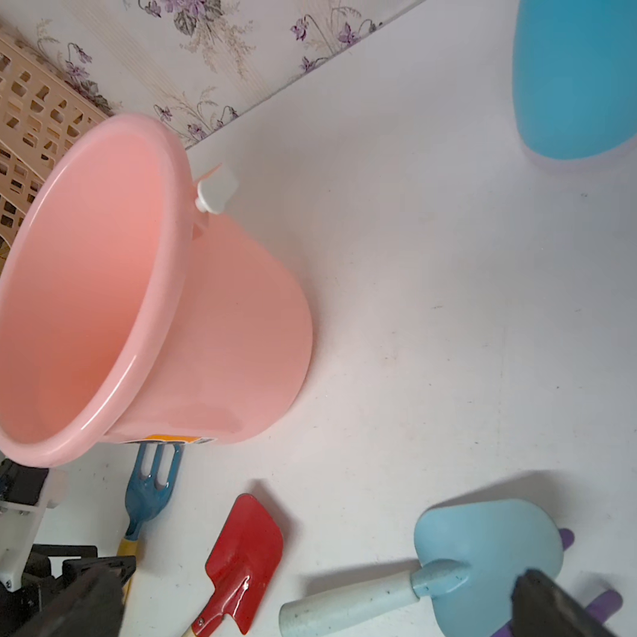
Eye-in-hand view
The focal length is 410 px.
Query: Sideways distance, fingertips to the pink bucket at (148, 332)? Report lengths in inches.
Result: 3.1 in left
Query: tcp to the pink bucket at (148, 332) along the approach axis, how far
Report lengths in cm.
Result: approximately 11.9 cm
